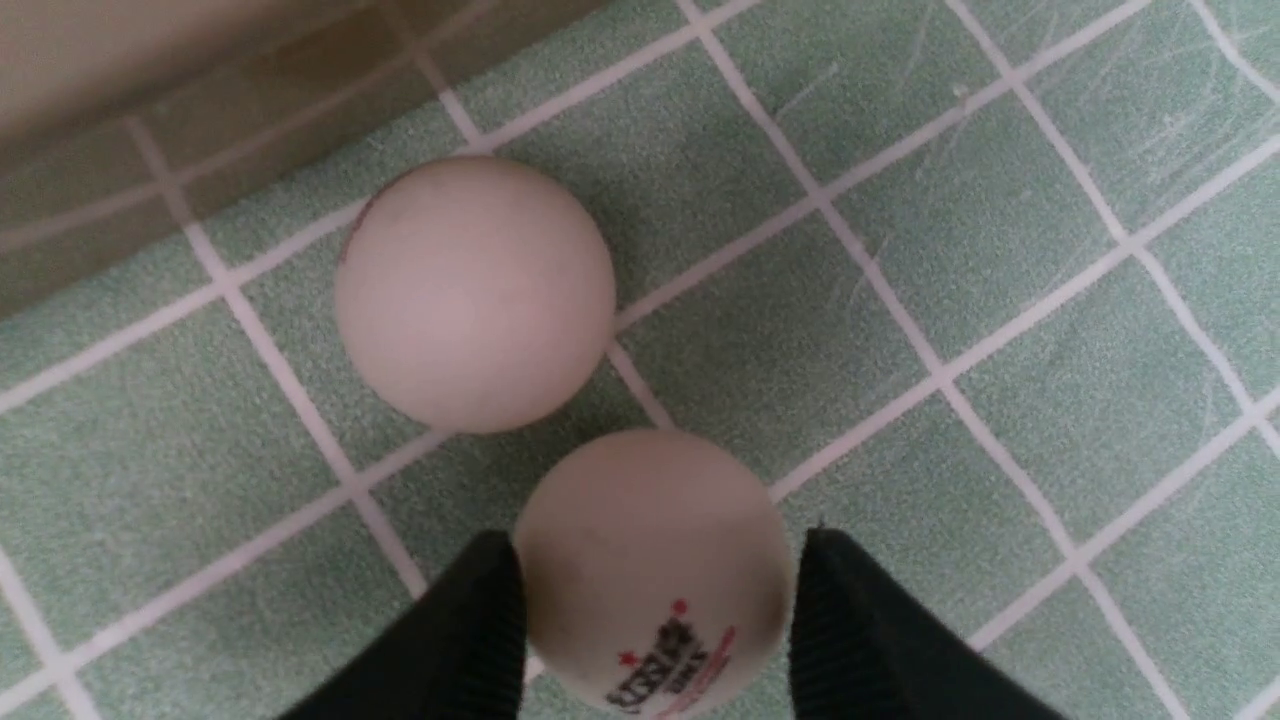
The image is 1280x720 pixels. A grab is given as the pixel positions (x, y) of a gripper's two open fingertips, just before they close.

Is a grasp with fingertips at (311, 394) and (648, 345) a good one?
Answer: Yes

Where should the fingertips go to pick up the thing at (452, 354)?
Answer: [[270, 336], [665, 305]]

